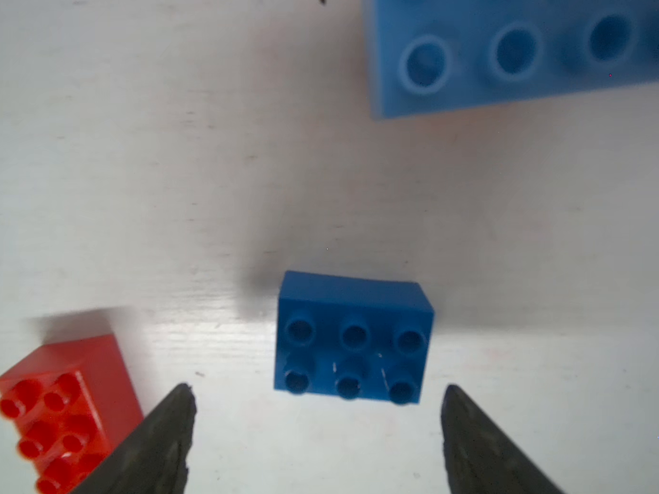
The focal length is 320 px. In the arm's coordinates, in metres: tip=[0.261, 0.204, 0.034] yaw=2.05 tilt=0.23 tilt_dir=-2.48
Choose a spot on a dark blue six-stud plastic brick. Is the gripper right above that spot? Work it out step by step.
Dark blue six-stud plastic brick: at (350, 337)
Going straight down, the gripper lands at: (313, 386)
Gap right in the image ≈ 0.011 m
Gap up in the image ≈ 0.015 m
Image right, in the arm's axes = (cos(yaw), sin(yaw)) = (cos(2.05), sin(2.05)) = (-0.461, 0.887)
Image up, in the arm's axes = (-sin(yaw), cos(yaw)) = (-0.887, -0.461)
Move = gap right · image right + gap up · image up = 0.011 · (-0.461, 0.887) + 0.015 · (-0.887, -0.461) = (-0.018, 0.003) m
Target = tip + move = (0.261, 0.204) + (-0.018, 0.003) = (0.243, 0.207) m
Distance to move = √((-0.018)² + 0.003²) = 0.018 m
Lined up (within 0.02 m)? 0.018 < 0.02, so yes
